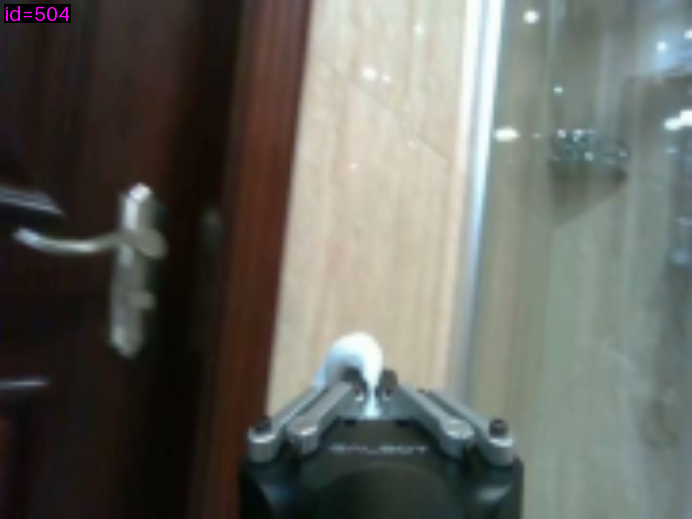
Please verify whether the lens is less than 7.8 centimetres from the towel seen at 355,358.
No.
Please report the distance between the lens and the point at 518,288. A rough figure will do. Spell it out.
Seventy centimetres.
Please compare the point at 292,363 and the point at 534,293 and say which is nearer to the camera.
The point at 292,363.
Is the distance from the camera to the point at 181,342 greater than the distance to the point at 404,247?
No.
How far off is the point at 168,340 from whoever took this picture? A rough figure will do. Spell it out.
Forty centimetres.
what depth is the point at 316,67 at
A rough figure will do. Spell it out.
Forty-three centimetres.
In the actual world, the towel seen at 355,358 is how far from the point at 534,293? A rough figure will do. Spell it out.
Sixty-two centimetres.
